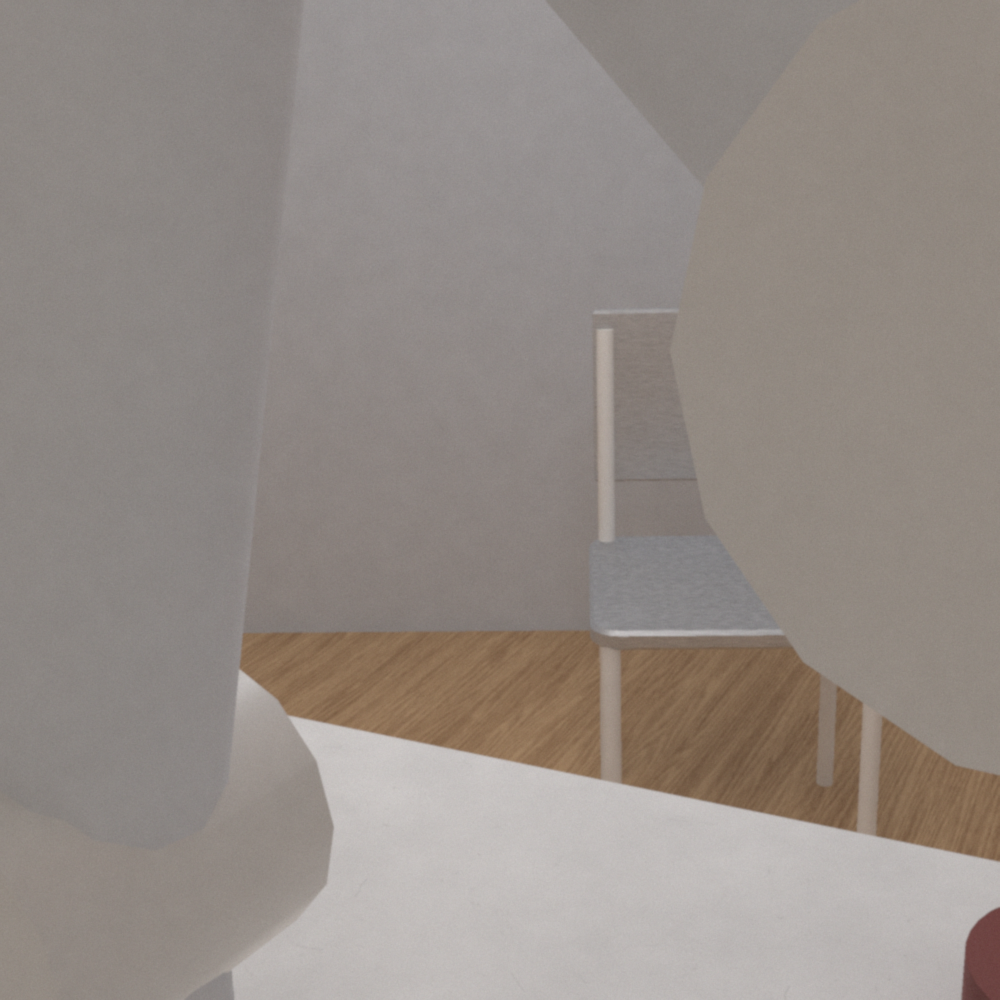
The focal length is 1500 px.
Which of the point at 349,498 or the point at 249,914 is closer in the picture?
the point at 249,914

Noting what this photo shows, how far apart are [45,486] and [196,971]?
0.550 ft

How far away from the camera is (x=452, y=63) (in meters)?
2.976

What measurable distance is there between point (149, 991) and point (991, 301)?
35.0 cm

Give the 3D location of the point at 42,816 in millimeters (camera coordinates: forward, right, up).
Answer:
(425, -130, -90)

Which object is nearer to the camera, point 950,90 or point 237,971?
point 950,90

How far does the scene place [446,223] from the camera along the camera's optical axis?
121.01 inches

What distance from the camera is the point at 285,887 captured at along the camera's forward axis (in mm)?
487

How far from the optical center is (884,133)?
0.595ft

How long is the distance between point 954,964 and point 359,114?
8.478 feet

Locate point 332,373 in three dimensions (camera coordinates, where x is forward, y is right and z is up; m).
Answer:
(3.184, -0.356, 0.269)

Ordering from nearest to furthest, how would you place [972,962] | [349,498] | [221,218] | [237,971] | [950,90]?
[950,90]
[221,218]
[972,962]
[237,971]
[349,498]

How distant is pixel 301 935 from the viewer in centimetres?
71.3

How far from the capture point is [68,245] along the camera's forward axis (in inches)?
14.03

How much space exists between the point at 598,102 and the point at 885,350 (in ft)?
9.527

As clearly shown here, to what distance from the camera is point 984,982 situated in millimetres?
586

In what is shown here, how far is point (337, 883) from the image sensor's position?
755mm

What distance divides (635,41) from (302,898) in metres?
0.347

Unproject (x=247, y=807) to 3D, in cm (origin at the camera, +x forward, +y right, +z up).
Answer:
(47.0, -7.9, -9.6)

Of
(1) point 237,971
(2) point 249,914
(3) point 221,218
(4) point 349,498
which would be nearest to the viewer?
(3) point 221,218

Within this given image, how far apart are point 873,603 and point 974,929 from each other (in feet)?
1.558

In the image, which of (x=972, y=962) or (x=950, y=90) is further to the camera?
(x=972, y=962)

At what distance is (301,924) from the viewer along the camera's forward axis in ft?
2.369
